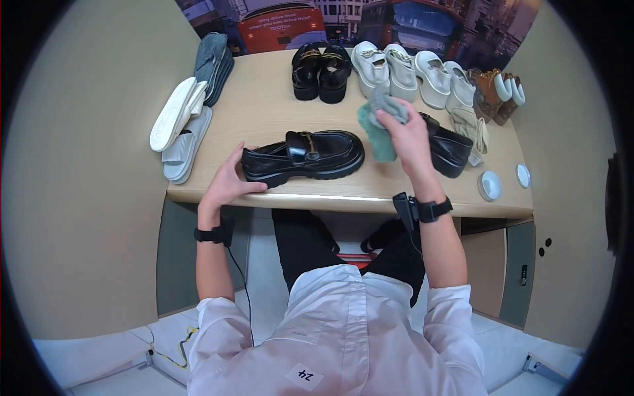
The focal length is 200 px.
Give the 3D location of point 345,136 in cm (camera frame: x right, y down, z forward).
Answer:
(7.0, -14.0, 40.8)

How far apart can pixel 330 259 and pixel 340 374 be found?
576 millimetres

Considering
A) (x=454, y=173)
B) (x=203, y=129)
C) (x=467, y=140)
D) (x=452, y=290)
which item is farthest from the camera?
(x=203, y=129)

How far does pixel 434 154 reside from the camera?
400 mm

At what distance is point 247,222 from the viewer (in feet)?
3.856

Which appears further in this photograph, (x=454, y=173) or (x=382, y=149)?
(x=454, y=173)

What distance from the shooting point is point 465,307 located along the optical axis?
9.09 inches

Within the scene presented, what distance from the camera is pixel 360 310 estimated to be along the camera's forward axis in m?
0.345

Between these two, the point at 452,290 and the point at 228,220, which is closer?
the point at 452,290

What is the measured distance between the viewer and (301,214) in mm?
788

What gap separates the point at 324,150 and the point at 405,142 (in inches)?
6.43

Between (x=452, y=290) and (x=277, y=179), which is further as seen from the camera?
(x=277, y=179)

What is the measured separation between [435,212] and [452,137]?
20.5cm

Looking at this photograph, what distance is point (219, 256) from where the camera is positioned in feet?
1.270

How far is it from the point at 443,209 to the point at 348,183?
21.9 centimetres

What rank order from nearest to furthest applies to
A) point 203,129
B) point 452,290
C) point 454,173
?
1. point 452,290
2. point 454,173
3. point 203,129

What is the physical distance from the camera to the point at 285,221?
725 millimetres

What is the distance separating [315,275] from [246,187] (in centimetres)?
31.8

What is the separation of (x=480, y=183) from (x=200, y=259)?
69.9cm

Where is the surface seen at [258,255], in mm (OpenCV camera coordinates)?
(-316, 307, 1153)

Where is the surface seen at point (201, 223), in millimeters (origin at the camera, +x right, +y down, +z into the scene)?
(-221, 41, 364)

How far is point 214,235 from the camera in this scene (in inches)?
15.19

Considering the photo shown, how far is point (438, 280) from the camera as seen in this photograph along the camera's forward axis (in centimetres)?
29.5
